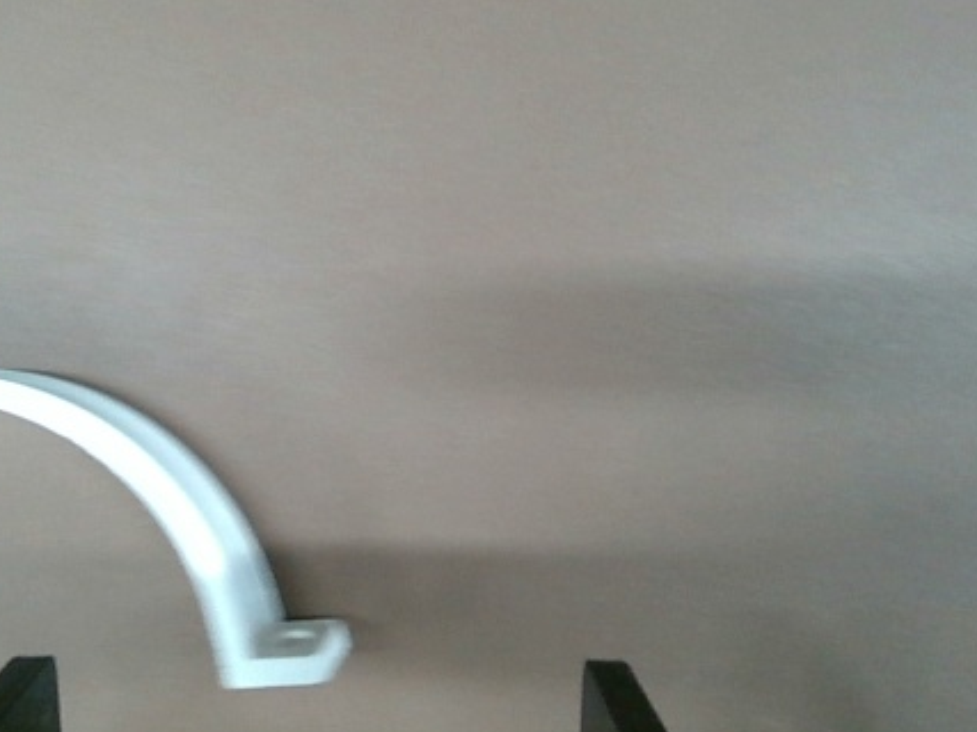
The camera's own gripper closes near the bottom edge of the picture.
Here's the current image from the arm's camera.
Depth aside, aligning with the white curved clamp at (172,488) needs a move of 40 mm to the left and 29 mm up.
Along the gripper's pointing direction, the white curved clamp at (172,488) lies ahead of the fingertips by 57 mm.
